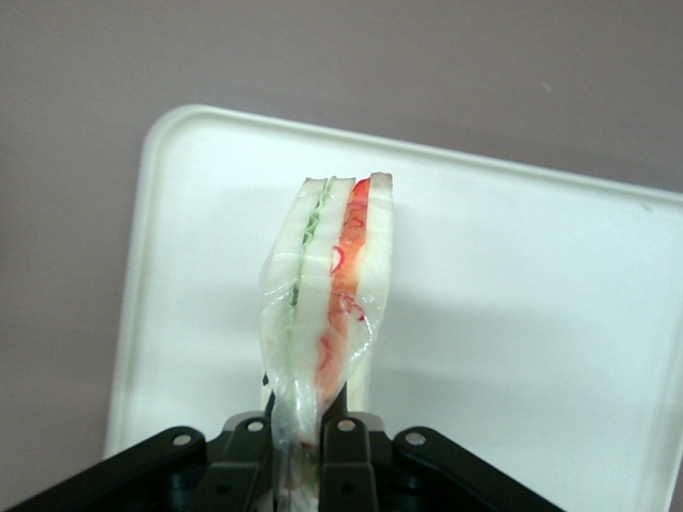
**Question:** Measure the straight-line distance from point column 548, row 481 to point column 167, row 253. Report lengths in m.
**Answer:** Close to 0.302 m.

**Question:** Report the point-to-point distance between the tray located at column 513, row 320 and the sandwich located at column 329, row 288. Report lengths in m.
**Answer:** Approximately 0.180 m.

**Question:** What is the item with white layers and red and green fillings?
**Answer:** It is a sandwich in clear plastic wrap.

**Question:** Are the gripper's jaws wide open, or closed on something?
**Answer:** Closed on something

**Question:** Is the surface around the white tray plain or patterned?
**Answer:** Mostly plain

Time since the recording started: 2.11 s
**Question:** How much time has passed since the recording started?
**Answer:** 2.11 s have passed since the recording started.

